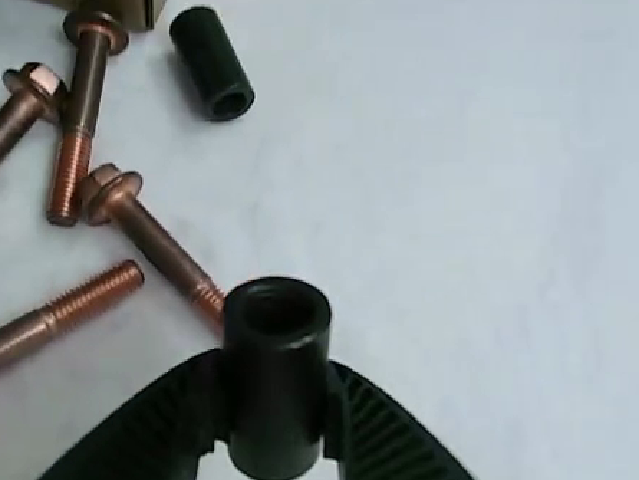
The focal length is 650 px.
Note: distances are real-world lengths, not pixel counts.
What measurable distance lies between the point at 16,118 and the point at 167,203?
0.166 ft

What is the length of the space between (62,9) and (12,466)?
0.153 metres

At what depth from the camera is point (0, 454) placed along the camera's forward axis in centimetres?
16.4

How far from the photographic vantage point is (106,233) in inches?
7.70

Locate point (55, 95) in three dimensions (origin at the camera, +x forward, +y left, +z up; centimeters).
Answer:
(20.1, 8.2, 4.4)

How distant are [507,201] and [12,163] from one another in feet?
0.534

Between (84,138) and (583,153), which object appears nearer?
(84,138)

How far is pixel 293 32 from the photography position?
0.243 m

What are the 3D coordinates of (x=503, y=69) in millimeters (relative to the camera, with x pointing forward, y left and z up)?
(253, -69, 64)

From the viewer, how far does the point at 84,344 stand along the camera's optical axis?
0.180 metres

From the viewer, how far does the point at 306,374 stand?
0.116 metres

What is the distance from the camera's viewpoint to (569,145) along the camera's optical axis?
0.243m

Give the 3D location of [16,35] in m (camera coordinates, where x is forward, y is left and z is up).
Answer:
(0.220, 0.102, 0.069)

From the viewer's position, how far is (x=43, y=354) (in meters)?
0.177

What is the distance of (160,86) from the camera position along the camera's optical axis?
0.222m

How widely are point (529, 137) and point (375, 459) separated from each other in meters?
0.172

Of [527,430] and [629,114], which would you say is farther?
[629,114]

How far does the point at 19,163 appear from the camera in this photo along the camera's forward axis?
201 millimetres

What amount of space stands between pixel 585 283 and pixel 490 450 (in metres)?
0.068

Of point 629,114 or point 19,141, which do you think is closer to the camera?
point 19,141

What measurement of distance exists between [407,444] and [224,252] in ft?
0.359
